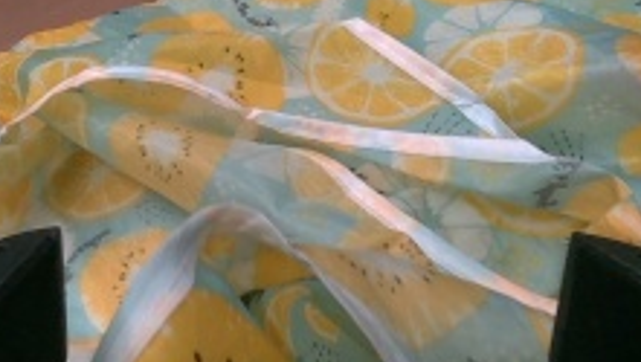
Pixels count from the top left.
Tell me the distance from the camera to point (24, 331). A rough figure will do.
The image puts point (24, 331) at a depth of 8 cm.
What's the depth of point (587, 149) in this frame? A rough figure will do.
Point (587, 149) lies at roughly 22 cm from the camera.
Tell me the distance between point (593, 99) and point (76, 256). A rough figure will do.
A straight line from point (593, 99) to point (76, 256) would be 18 cm long.
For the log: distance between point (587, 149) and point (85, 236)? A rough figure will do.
Measured point to point, point (587, 149) and point (85, 236) are 17 cm apart.
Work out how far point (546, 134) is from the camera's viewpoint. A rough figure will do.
Along the camera's viewing axis, point (546, 134) is 23 cm out.
